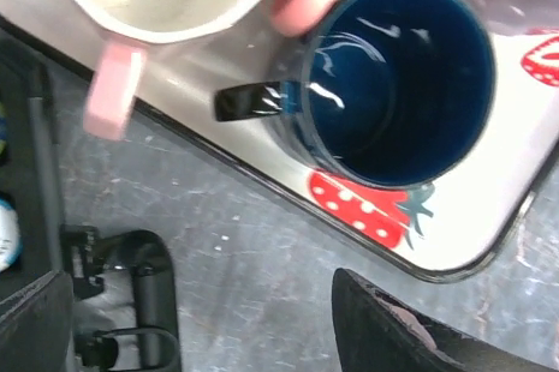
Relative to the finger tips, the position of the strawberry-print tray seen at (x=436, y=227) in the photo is higher.
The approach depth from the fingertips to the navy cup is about 16.0 cm.
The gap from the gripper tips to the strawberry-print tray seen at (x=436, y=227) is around 23.1 cm.
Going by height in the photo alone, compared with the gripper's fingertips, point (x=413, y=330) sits lower.
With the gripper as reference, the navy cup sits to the right.
